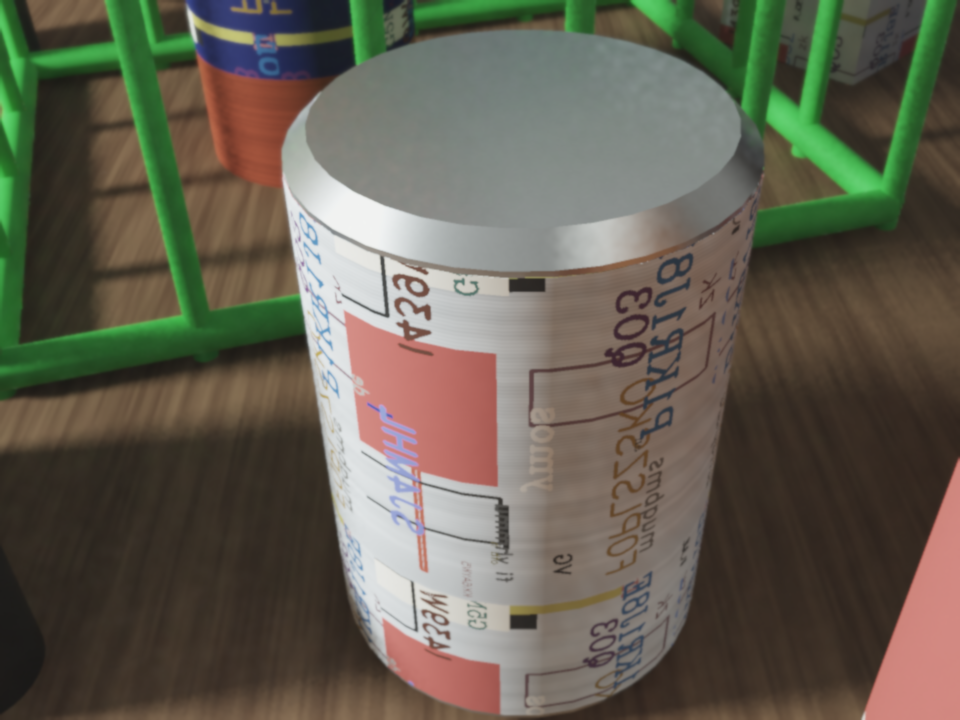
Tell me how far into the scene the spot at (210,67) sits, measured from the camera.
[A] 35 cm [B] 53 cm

A

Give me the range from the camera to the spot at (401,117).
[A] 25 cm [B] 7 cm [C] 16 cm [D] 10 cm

C

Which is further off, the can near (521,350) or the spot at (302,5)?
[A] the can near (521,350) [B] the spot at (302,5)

B

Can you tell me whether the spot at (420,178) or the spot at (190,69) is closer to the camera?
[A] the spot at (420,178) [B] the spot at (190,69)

A

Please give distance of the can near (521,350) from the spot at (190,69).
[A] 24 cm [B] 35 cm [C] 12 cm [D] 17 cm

B

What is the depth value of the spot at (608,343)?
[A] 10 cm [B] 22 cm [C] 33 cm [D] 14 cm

D

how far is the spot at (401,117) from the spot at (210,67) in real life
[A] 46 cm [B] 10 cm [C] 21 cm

C

